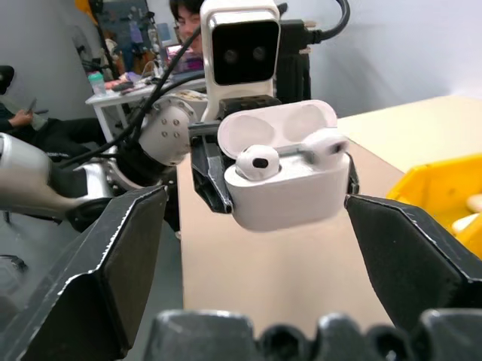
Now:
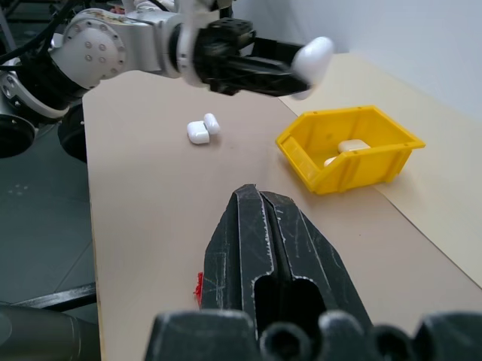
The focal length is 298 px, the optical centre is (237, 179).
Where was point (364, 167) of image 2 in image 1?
out of view
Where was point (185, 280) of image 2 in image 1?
out of view
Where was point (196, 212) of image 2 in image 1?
[297, 296]
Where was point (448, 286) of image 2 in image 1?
out of view
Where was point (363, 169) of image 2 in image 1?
out of view
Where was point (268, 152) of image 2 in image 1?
hidden
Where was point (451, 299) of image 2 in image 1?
out of view
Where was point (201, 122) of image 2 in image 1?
hidden
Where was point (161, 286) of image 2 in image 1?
out of view
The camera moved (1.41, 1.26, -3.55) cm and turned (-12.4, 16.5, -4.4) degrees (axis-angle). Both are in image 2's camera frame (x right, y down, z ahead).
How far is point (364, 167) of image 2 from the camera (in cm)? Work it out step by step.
Match in image 1: out of view, so can't triangulate
Estimated depth ≈ 41.1 cm
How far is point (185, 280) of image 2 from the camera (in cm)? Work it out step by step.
Match in image 1: out of view, so can't triangulate
Estimated depth ≈ 30.4 cm
